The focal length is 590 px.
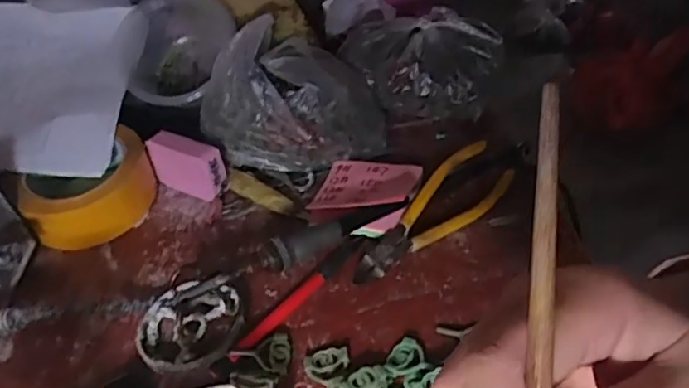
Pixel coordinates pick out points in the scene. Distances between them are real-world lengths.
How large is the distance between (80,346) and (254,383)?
0.13 metres

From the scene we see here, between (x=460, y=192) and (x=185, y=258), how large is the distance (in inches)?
8.58

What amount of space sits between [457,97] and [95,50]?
345 mm

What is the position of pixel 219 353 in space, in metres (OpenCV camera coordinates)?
(-0.076, 0.097, 0.372)

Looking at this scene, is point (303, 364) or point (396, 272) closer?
point (303, 364)

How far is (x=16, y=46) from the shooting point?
0.57 m

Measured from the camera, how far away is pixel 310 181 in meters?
0.51

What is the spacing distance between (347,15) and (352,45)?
9.6 centimetres

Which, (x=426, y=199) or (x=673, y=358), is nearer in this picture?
(x=673, y=358)

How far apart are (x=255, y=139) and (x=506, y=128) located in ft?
0.78

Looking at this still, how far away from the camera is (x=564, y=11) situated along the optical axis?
8.121 ft

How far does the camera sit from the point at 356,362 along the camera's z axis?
0.36 metres

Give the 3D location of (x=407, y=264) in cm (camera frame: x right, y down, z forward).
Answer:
(4.4, 4.9, 42.0)

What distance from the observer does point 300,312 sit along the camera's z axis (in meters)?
0.40

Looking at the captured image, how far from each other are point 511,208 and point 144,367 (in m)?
0.28

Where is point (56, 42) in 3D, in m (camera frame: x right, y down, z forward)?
(-0.277, -0.146, 0.571)

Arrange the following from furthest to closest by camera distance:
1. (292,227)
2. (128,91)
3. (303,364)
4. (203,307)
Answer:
1. (128,91)
2. (292,227)
3. (203,307)
4. (303,364)

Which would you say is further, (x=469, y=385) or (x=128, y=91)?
(x=128, y=91)

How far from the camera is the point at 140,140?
1.614 ft

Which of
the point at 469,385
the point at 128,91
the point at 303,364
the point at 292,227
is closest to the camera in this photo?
the point at 469,385

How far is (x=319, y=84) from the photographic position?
1.590ft

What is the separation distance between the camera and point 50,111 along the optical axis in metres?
0.51

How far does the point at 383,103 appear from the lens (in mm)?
543
